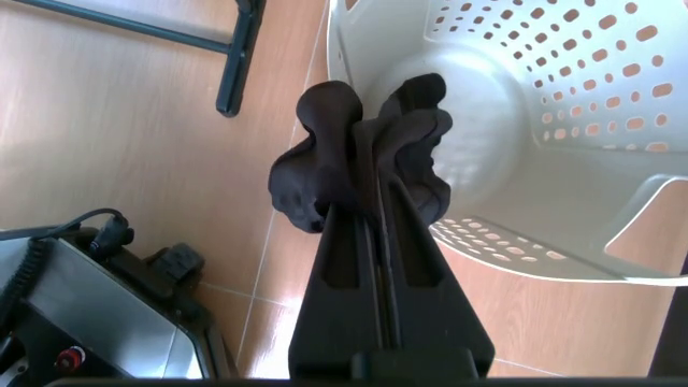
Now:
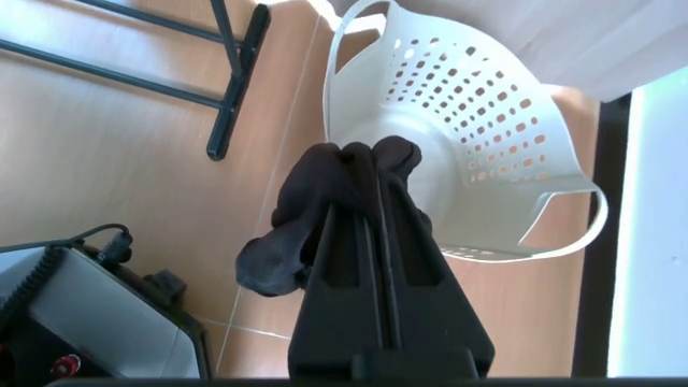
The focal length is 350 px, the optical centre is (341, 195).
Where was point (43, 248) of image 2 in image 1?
[27, 241]
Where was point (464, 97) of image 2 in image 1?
[546, 24]
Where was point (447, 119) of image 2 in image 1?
[518, 55]
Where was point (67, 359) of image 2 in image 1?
[69, 353]
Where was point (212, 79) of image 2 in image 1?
[219, 15]
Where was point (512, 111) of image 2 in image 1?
[620, 45]
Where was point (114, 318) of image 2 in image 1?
[111, 313]
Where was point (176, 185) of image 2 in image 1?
[188, 147]
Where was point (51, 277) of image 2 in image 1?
[44, 268]
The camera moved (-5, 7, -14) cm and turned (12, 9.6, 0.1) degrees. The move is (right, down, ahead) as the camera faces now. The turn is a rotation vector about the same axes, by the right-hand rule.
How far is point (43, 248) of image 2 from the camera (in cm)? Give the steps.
Same point in image 1: (27, 241)
Lens distortion: small
Without the rotation = (27, 241) rotated by (-12, -9.6, -0.1) degrees = (-124, 338)
Shift in x = -124 - 43 = -167 px
Pixels from centre = -124 - 341 = -465 px
Depth = (focal length * move right - pixels from centre * move ahead) / shift = (350 * (-5) - (-465) * (-14)) / (-167) = (-1750 - 6510) / (-167) = -8260 / (-167) = 49.5 cm
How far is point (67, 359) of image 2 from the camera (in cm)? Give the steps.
Same point in image 1: (69, 353)
Lens distortion: small
Without the rotation = (69, 353) rotated by (-12, -9.6, -0.1) degrees = (-94, 495)
Shift in x = -94 - 67 = -161 px
Pixels from centre = -94 - 341 = -435 px
Depth = (focal length * move right - pixels from centre * move ahead) / shift = (350 * (-5) - (-435) * (-14)) / (-161) = (-1750 - 6090) / (-161) = -7840 / (-161) = 48.7 cm
